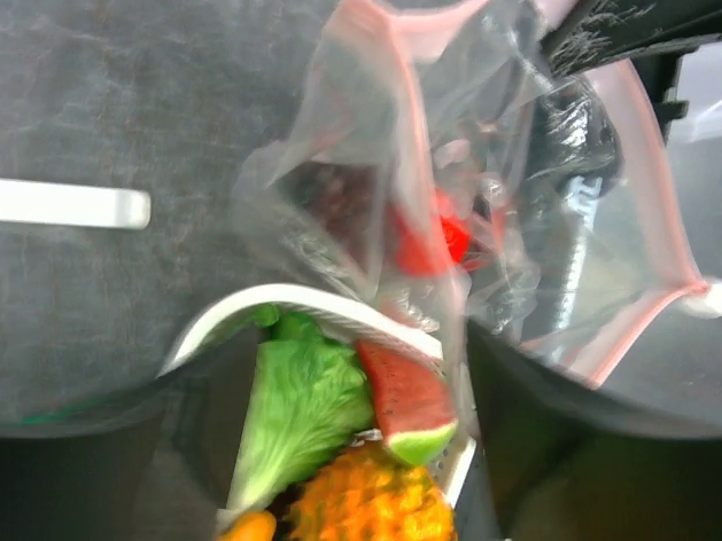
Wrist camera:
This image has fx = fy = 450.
The Euclidean distance from pixel (x=32, y=243) to the white perforated basket at (x=279, y=293) measures 200 millimetres.
The distance from the camera to the white perforated basket at (x=279, y=293) comes out to 310 millimetres.
The picture puts pixel (x=214, y=86) at a depth of 375 millimetres.
Pixel (x=155, y=95) is at a depth of 362 millimetres.
In this photo, of pixel (x=527, y=507) and pixel (x=302, y=522), the more distant one is pixel (x=302, y=522).
Between pixel (x=400, y=396) and pixel (x=225, y=101), the one more in the foreground is pixel (x=400, y=396).
Taking depth into account, pixel (x=214, y=86) and pixel (x=302, y=522) are 342 millimetres apart.
Measured in 3D, the distance from pixel (x=155, y=95) to pixel (x=527, y=507) is 388 millimetres.
